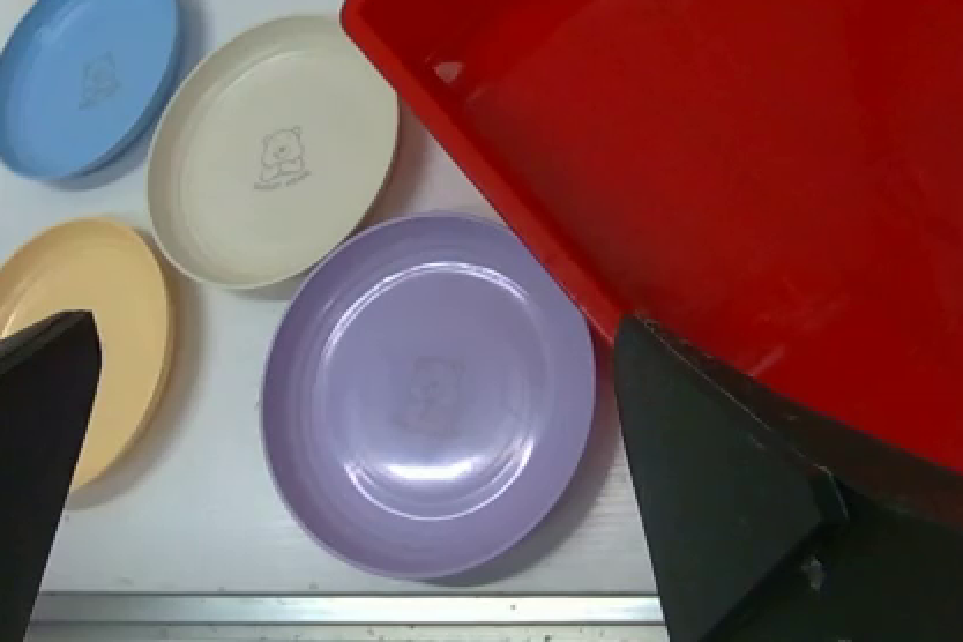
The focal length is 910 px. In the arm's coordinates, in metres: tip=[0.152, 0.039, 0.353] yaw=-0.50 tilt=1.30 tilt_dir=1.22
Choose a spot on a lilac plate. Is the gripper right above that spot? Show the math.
Lilac plate: pixel (428, 382)
Where the gripper would land: (709, 508)
Offset right in the image ≈ -0.144 m
Offset up in the image ≈ 0.074 m
Image right, in the arm's axes = (cos(yaw), sin(yaw)) = (cos(-0.50), sin(-0.50)) = (0.878, -0.479)
Image up, in the arm's axes = (-sin(yaw), cos(yaw)) = (0.479, 0.878)
Move = offset right × image right + offset up × image up = -0.144 × (0.878, -0.479) + 0.074 × (0.479, 0.878) = (-0.091, 0.134) m
Target = tip + move = (0.152, 0.039) + (-0.091, 0.134) = (0.061, 0.173) m
Length of the move = √((-0.091)² + 0.134²) = 0.162 m
Lined up (within 0.02 m)? 0.162 ≥ 0.02, so no
